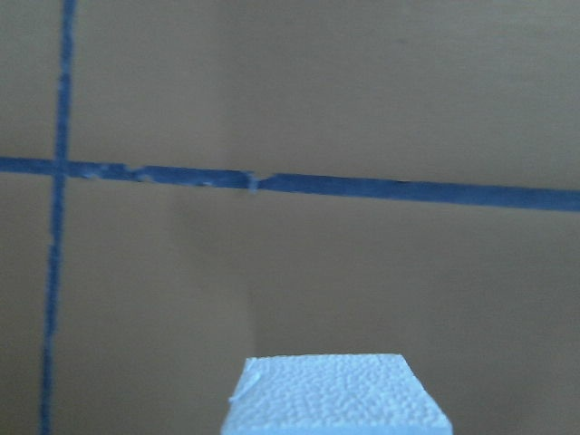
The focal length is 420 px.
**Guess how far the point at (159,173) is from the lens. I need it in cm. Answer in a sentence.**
From where the picture was taken, the point at (159,173) is about 24.2 centimeters away.

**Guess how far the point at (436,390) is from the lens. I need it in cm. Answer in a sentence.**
From where the picture was taken, the point at (436,390) is about 20.4 centimeters away.

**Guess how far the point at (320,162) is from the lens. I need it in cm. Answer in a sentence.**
From where the picture was taken, the point at (320,162) is about 22.0 centimeters away.

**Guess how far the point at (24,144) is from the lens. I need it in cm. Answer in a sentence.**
From where the picture was taken, the point at (24,144) is about 26.6 centimeters away.

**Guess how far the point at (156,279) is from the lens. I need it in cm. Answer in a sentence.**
From where the picture was taken, the point at (156,279) is about 24.2 centimeters away.

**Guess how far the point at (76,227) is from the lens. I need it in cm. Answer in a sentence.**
From where the picture was taken, the point at (76,227) is about 25.5 centimeters away.

